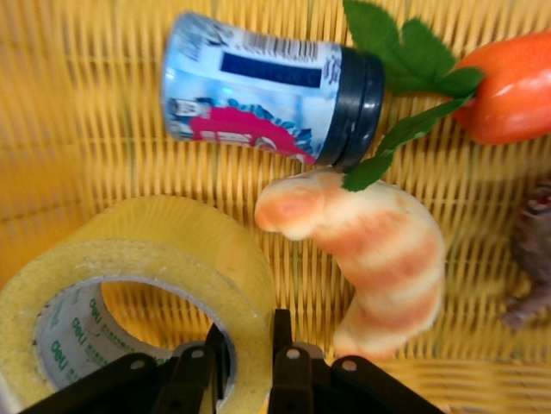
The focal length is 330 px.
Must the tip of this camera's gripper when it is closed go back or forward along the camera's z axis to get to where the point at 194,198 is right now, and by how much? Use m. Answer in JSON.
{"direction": "forward", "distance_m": 0.019}

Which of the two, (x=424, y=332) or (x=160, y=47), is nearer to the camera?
(x=160, y=47)

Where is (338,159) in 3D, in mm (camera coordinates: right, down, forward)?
(26, -21, 143)

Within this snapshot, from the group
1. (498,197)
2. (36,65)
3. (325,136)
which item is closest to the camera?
(325,136)

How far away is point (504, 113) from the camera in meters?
0.129

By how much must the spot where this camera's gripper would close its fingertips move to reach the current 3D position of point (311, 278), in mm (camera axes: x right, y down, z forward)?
(31, -18, 35)

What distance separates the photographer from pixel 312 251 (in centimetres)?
19.2

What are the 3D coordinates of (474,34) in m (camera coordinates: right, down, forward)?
(0.089, -0.079, 0.149)

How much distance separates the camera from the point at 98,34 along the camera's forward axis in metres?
0.159

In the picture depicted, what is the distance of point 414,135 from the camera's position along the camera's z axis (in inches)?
5.21

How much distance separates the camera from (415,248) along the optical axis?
14.9 centimetres

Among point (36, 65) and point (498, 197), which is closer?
point (36, 65)

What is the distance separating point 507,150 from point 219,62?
0.481 feet

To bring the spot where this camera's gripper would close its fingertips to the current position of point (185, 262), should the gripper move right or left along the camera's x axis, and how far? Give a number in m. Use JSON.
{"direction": "left", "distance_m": 0.021}

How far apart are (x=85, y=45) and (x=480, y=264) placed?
0.783 ft

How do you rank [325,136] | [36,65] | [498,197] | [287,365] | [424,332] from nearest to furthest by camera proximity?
[287,365] < [325,136] < [36,65] < [498,197] < [424,332]

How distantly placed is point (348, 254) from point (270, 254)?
53 mm

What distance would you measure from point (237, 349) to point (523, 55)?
15.2 cm

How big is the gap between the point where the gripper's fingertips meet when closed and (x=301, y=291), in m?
0.046

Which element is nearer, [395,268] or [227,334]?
[227,334]

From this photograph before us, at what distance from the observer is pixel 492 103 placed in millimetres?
130

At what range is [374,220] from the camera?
148mm

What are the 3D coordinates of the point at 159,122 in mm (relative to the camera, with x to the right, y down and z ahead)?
(-61, -44, 173)

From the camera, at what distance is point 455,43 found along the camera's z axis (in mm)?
152

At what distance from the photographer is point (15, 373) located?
123mm

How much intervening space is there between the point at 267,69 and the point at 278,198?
0.060 metres

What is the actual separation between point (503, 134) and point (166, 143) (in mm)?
157
